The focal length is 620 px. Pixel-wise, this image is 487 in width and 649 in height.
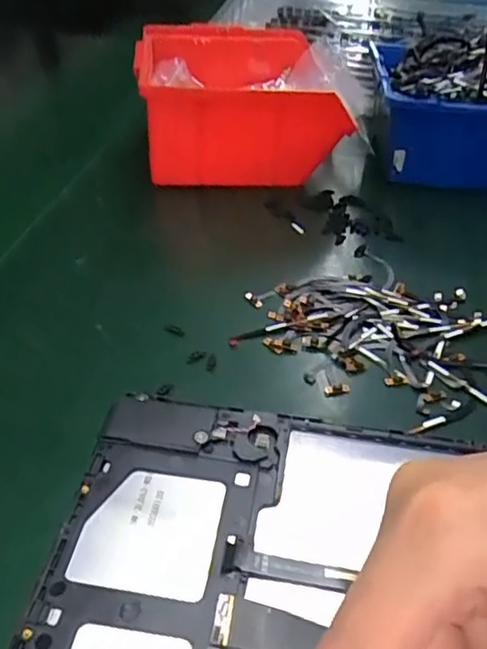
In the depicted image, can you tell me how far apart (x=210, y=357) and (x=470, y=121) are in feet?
0.720

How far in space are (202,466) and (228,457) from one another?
0.033 ft

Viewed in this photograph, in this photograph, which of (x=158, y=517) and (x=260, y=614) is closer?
(x=260, y=614)

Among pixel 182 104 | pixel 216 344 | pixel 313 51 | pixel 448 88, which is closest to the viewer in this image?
pixel 216 344

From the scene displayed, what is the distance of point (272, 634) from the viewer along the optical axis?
7.01 inches

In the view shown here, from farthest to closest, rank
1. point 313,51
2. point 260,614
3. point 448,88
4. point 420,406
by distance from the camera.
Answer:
point 313,51 > point 448,88 > point 420,406 > point 260,614

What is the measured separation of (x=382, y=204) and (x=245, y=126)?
10.0cm

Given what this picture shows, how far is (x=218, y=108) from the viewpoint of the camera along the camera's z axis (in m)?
0.369

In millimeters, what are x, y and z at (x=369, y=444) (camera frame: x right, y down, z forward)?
(47, 45, 233)

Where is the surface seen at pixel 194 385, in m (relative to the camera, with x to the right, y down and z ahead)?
(-0.021, 0.027, 0.274)

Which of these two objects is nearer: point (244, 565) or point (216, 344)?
point (244, 565)

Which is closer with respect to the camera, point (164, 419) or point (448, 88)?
point (164, 419)

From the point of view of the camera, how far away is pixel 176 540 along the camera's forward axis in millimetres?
199

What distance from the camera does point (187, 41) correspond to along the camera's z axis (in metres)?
0.448

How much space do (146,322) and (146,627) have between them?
152mm

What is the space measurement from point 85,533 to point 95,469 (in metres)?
0.024

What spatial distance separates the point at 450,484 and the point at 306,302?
0.179m

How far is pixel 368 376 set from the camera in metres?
0.280

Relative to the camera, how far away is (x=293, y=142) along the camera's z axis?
387mm

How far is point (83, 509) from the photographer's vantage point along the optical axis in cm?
20.7

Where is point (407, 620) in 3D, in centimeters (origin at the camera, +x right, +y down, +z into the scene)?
(3.5, 6.3, 13.5)

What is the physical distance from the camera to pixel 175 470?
0.220 metres

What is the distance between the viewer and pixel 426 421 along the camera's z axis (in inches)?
10.19
